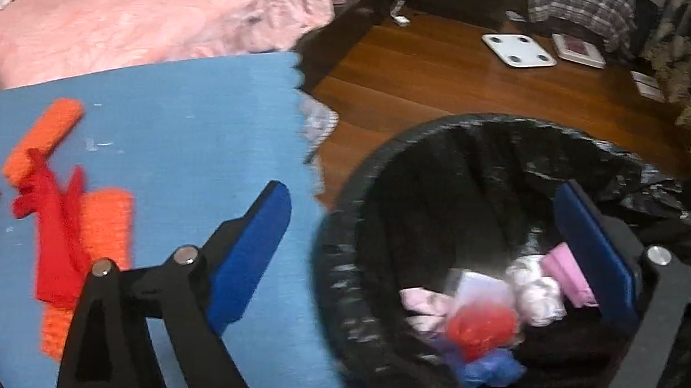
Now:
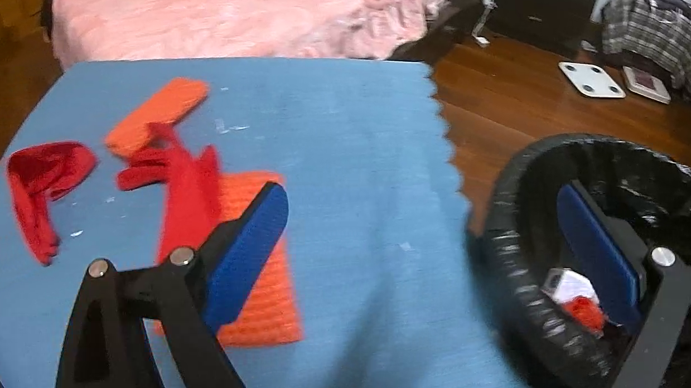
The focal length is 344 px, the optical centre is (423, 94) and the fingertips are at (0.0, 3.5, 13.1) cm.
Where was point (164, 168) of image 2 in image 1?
[37, 194]
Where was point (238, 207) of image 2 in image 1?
[94, 227]
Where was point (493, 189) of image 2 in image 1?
[338, 191]
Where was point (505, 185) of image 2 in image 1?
[352, 188]
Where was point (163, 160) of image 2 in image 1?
[37, 186]
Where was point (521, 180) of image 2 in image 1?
[375, 180]
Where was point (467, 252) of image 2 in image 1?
[312, 268]
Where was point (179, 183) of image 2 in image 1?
[45, 209]
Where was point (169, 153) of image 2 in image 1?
[39, 179]
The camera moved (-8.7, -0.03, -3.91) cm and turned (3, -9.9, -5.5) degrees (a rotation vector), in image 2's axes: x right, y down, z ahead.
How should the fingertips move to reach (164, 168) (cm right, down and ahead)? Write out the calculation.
Same point in image 1: (37, 194)
Lens distortion: too large to triangulate
Estimated depth: about 23.2 cm
Right of the camera: about -22.6 cm
Down from the camera: about 6.4 cm
Offset = (right, down, depth) - fingertips = (-22.6, 6.4, 23.2) - (0.0, 3.5, 13.1) = (-22.6, 2.9, 10.1) cm
Between the fingers? no
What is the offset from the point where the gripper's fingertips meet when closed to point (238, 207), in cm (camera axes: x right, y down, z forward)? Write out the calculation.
Same point in image 1: (94, 227)
Lens distortion: too large to triangulate
Estimated depth: about 22.3 cm
Right of the camera: about -14.0 cm
Down from the camera: about 8.6 cm
Offset = (right, down, depth) - fingertips = (-14.0, 8.6, 22.3) - (0.0, 3.5, 13.1) = (-14.0, 5.1, 9.2) cm
Between the fingers? no
